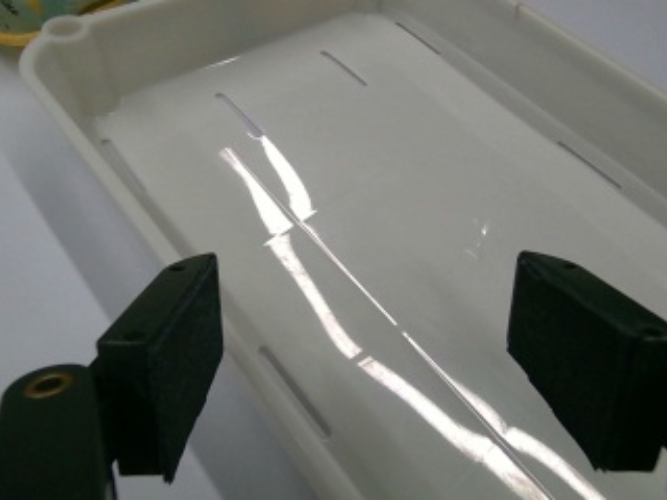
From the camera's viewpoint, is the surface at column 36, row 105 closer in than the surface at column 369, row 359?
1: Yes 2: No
2: No
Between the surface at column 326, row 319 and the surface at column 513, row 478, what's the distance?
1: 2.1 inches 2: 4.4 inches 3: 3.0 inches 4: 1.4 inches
3: 3.0 inches
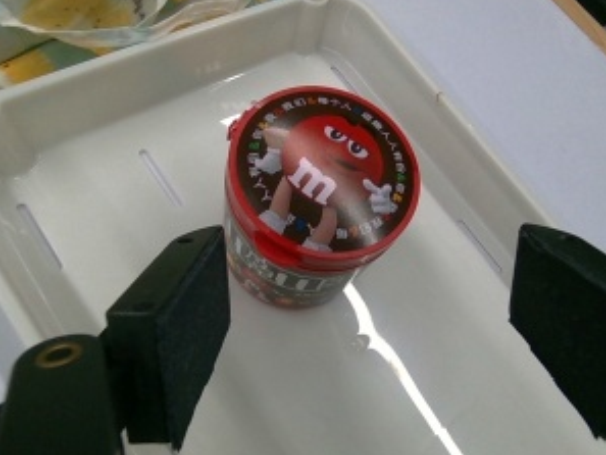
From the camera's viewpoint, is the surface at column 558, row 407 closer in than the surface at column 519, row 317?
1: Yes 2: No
2: No
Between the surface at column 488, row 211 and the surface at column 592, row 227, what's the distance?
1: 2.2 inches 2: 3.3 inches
2: 3.3 inches
